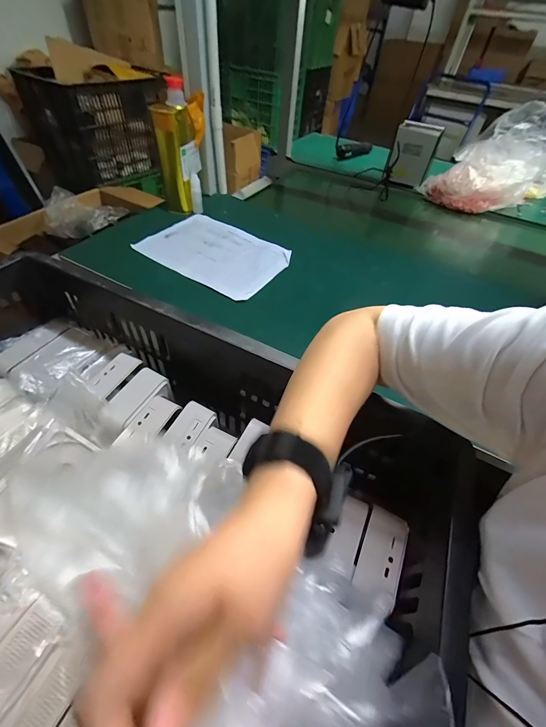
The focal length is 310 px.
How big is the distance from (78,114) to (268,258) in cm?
140.8

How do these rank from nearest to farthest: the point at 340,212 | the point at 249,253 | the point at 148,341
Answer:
1. the point at 148,341
2. the point at 249,253
3. the point at 340,212

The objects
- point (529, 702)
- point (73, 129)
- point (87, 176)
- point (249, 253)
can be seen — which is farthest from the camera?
point (87, 176)

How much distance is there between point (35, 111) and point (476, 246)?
1.997 m

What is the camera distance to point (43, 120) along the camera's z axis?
1465 mm

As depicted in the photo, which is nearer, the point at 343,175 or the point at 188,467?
the point at 188,467

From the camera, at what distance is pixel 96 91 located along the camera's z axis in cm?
133.8

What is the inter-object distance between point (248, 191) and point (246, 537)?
1.130 meters

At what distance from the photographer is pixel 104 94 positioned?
4.470 ft

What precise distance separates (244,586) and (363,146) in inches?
54.02

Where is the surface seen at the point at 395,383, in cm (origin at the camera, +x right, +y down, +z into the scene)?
(11.3, 1.9, 28.2)

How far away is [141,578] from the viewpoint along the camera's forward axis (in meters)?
0.148

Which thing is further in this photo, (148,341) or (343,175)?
(343,175)

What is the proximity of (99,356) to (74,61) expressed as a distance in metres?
1.743

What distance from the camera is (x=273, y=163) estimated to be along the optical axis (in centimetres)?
112.3

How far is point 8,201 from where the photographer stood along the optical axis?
1496 mm

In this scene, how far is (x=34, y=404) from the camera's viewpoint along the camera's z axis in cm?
43.0

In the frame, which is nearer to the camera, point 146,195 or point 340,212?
point 340,212

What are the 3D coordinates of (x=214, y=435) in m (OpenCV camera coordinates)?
(-0.076, 0.094, 0.397)

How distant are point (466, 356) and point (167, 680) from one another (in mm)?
247

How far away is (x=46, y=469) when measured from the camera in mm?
337

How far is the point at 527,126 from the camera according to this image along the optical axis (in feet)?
2.458

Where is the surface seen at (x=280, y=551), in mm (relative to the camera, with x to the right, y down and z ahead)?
(4, 93, 152)
